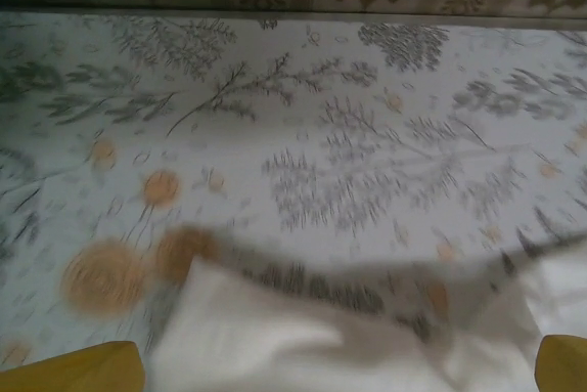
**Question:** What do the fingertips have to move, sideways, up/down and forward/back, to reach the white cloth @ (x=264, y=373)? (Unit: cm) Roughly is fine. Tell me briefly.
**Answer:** Head 3 cm left, 8 cm down and 6 cm forward.

